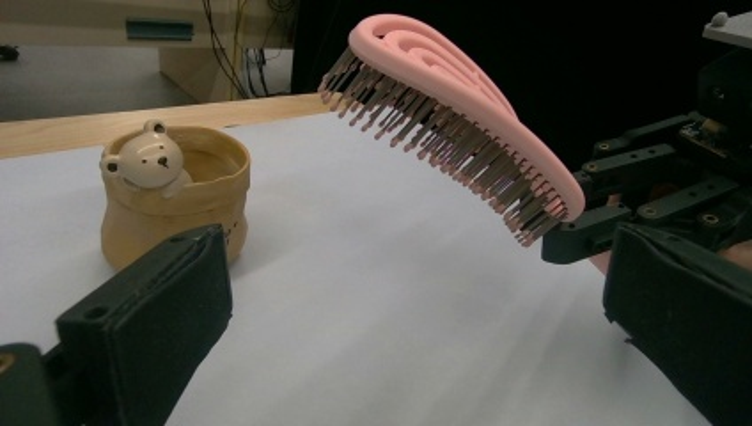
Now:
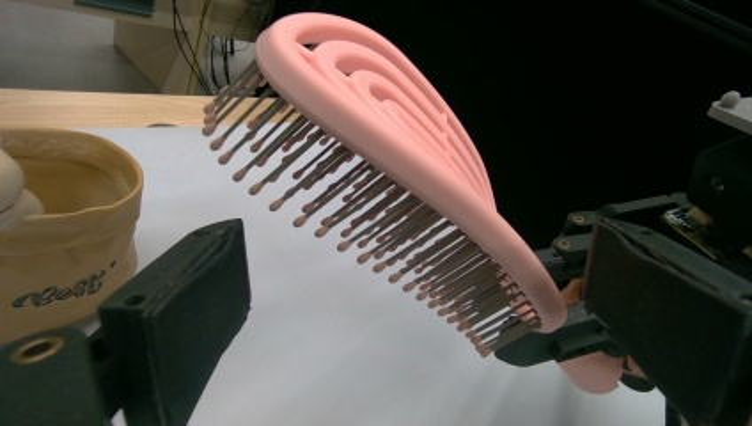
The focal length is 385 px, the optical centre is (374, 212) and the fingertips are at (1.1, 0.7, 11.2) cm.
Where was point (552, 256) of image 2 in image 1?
[581, 176]
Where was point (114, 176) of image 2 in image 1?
[224, 159]
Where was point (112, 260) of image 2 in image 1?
[235, 221]
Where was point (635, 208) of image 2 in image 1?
[655, 129]
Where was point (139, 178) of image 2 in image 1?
[246, 156]
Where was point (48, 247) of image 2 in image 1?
[197, 209]
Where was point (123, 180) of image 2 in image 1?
[232, 160]
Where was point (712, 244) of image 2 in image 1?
[722, 146]
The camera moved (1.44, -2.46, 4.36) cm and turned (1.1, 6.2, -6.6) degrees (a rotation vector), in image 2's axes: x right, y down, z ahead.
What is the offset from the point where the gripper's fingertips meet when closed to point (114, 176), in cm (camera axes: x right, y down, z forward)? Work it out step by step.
Match in image 1: (224, 159)
Lens distortion: small
With the camera's turn undone = (224, 159) rotated by (-1.1, -6.2, 6.6) degrees = (181, 144)
Disparity in x = 181 − 114 = 67 px
Pixels from centre = 181 − 374 = -193 px
Depth = (focal length × move right − pixels from centre × move ahead) ÷ disparity = (385 × 1.44 − (-193) × 4.36) ÷ 67 = (554.4 − (-841.48)) ÷ 67 = 1395.88 ÷ 67 = 20.8 cm
Right of the camera ≈ -14.2 cm
Down from the camera ≈ -2.0 cm
From the fingertips = (right, down, depth) − fingertips = (-14.2, -2.0, 20.8) − (1.1, 0.7, 11.2) = (-15.3, -2.7, 9.6) cm
Would closing now pinch that exact spot? no
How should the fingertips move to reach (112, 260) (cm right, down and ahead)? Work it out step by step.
Match in image 1: (235, 221)
Lens distortion: small
With the camera's turn undone = (235, 221) rotated by (-1.1, -6.2, 6.6) degrees = (185, 210)
Disparity in x = 185 − 112 = 73 px
Pixels from centre = 185 − 374 = -189 px
Depth = (focal length × move right − pixels from centre × move ahead) ÷ disparity = (385 × 1.44 − (-189) × 4.36) ÷ 73 = (554.4 − (-824.04)) ÷ 73 = 1378.44 ÷ 73 = 18.9 cm
Right of the camera = (x − centre x) × depth ÷ focal length = (112 − 374) × 18.9 ÷ 385 = -12.9 cm
Down from the camera = (y − centre y) × depth ÷ focal length = (260 − 212) × 18.9 ÷ 385 = 2.4 cm
From the fingertips = (right, down, depth) − fingertips = (-12.9, 2.4, 18.9) − (1.1, 0.7, 11.2) = (-14.0, 1.7, 7.7) cm
Would closing now pinch that exact spot? no
